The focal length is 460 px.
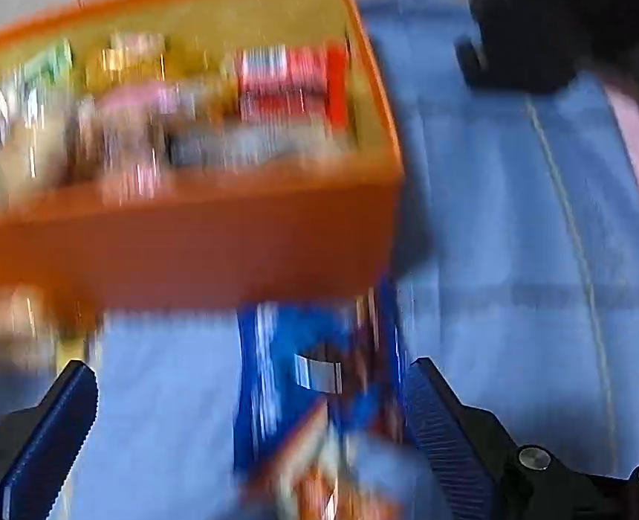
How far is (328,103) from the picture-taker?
291 millimetres

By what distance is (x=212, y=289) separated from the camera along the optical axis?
9.22 inches

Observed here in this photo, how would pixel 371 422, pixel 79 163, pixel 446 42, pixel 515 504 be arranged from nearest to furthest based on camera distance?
pixel 515 504, pixel 371 422, pixel 79 163, pixel 446 42

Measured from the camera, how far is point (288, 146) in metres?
0.192

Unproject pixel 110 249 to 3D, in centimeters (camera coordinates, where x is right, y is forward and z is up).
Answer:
(-9.6, 19.5, 0.4)

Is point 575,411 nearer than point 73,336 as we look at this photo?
Yes

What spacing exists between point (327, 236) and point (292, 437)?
0.091 metres

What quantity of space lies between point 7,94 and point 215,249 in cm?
22.2

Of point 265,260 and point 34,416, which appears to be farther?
point 265,260

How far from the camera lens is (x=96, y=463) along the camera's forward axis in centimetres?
21.5

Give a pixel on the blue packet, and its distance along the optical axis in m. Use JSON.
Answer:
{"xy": [317, 391], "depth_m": 0.194}

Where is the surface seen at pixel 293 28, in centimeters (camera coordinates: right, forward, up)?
(-1.6, 32.0, 17.7)

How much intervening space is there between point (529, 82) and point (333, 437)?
0.320 meters

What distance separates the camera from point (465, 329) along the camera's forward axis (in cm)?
25.0

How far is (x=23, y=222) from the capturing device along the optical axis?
0.171m

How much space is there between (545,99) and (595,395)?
25.4cm

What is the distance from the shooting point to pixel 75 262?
0.201m

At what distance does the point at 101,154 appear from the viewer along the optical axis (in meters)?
0.217
